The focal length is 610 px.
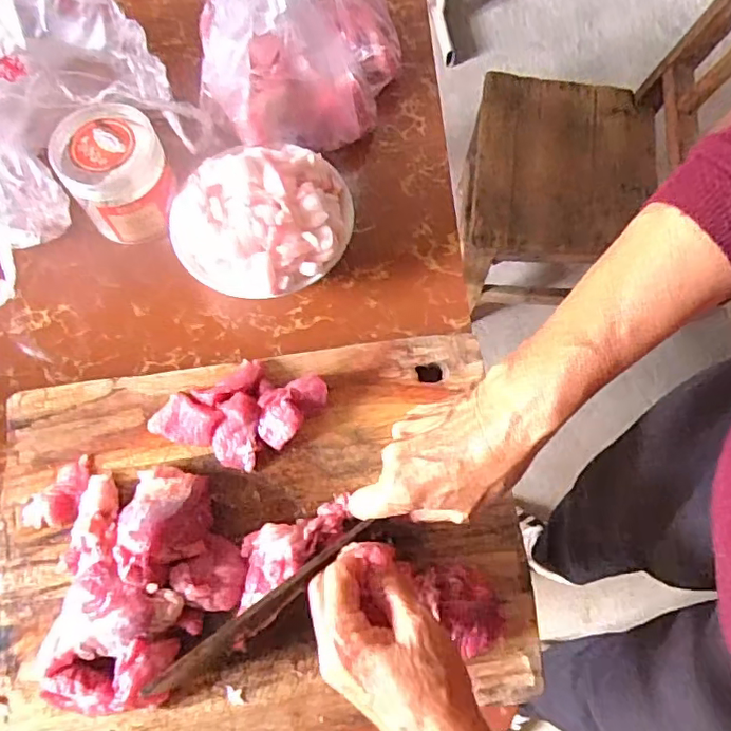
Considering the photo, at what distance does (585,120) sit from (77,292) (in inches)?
31.79

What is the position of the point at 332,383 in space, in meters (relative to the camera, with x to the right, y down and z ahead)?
(-0.027, 0.015, 0.494)

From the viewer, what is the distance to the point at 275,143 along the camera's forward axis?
21.01 inches

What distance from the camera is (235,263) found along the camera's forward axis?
1.590 feet

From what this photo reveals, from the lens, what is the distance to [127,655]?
40.4cm

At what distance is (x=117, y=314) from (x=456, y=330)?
0.301 meters

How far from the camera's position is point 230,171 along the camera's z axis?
48.9 centimetres

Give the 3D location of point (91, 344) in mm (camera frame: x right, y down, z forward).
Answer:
(-239, -18, 531)

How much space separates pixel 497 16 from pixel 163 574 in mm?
1432

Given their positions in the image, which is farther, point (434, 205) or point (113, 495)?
point (434, 205)

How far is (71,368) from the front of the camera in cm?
52.3

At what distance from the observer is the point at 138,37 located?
592 mm

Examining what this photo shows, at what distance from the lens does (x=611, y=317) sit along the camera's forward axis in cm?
31.3

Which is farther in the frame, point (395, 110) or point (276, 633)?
point (395, 110)

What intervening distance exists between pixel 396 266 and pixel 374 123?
0.503 ft

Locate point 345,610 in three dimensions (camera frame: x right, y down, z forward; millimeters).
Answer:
(-10, 128, 320)

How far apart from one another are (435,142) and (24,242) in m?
0.399

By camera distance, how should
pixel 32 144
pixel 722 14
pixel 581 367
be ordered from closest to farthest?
pixel 581 367 < pixel 32 144 < pixel 722 14

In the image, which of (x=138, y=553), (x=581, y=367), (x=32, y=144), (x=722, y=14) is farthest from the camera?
(x=722, y=14)

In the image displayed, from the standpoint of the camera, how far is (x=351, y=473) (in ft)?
1.541

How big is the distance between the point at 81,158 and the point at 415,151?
0.992ft

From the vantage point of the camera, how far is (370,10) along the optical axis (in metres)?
0.533
